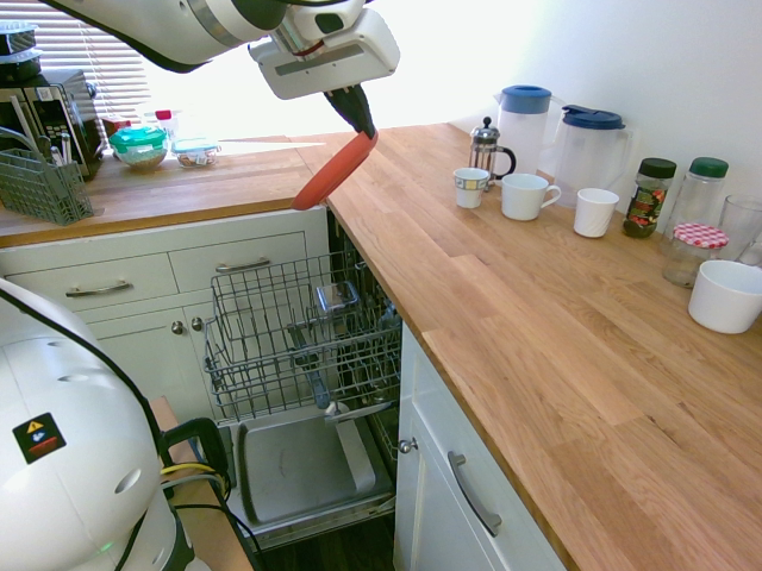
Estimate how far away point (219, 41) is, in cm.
48.0
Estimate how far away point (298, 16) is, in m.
0.534
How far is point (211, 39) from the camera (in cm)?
47.9
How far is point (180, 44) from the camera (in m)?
0.489
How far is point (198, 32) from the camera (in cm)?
47.2
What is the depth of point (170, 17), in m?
0.466
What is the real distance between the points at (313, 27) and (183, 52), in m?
0.150
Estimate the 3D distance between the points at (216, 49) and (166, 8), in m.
0.056
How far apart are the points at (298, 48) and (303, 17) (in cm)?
3.9
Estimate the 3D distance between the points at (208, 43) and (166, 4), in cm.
4.9
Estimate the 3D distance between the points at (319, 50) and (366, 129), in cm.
14.0
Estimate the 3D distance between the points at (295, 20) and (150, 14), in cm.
15.5
